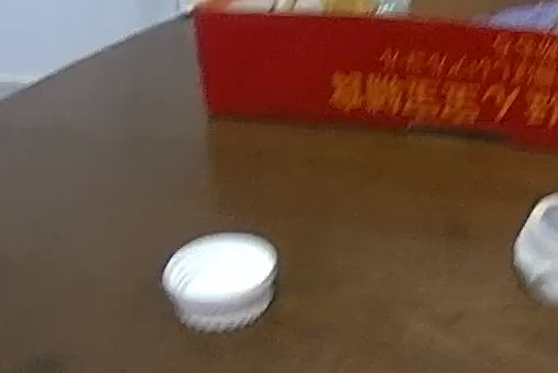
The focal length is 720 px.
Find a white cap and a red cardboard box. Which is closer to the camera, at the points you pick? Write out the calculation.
White cap: pixel (220, 281), depth ≈ 25.5 cm
Red cardboard box: pixel (434, 67), depth ≈ 37.4 cm
Compare the depths: 25.5 < 37.4
Closer: white cap
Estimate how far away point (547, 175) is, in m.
0.357
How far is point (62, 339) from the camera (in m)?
0.255
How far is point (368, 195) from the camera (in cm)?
34.2
